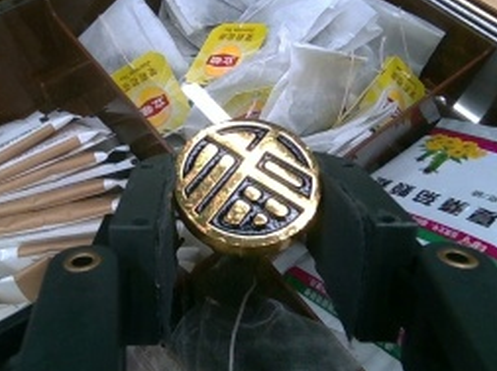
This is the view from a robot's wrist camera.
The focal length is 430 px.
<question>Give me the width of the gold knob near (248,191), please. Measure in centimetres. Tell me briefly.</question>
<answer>The gold knob near (248,191) measures 2.8 cm across.</answer>
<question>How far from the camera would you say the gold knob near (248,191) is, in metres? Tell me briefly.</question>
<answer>The distance from the camera to the gold knob near (248,191) is 0.084 m.</answer>
